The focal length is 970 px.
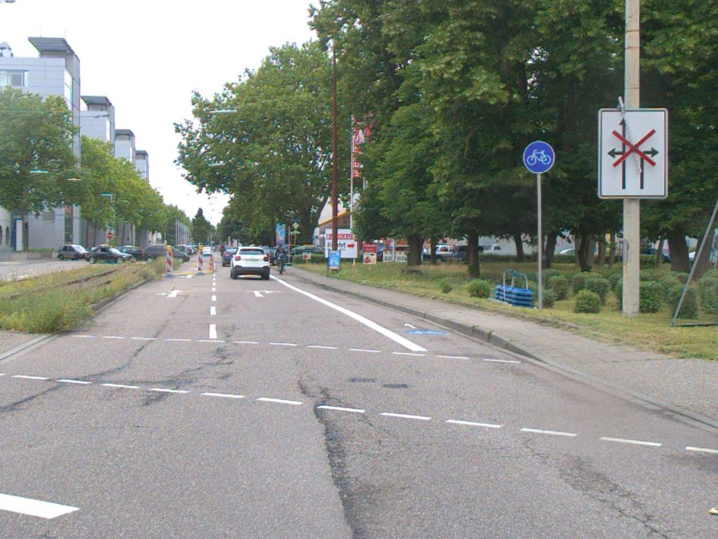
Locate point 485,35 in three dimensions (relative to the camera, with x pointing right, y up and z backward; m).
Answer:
(5.00, 8.84, -38.50)

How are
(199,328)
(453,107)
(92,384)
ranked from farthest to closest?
(453,107) → (199,328) → (92,384)

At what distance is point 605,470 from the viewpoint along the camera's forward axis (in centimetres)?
682

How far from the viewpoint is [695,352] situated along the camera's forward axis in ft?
40.1

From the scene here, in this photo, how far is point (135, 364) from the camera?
38.4 ft

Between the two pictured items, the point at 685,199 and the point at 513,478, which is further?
the point at 685,199

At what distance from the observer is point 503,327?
15.9 m

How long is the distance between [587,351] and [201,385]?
6048 mm

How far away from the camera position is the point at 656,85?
3726cm

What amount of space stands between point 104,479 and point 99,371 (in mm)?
5195

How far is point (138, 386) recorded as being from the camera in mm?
10174

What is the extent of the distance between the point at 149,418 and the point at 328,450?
6.48 feet

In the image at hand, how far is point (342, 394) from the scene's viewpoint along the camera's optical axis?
32.0 ft

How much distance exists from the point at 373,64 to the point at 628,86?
25.2m

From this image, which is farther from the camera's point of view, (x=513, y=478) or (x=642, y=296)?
(x=642, y=296)

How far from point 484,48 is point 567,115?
4.45 metres

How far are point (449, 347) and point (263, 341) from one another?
277 cm

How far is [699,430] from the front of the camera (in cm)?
834

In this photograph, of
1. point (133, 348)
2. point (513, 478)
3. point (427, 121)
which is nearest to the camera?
point (513, 478)

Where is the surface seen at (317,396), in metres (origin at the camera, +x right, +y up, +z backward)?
(-0.41, -1.20, -9.64)

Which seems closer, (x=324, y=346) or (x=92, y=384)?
(x=92, y=384)

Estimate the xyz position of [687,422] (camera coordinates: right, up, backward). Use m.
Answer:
(2.89, -1.29, -8.69)

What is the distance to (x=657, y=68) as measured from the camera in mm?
36059
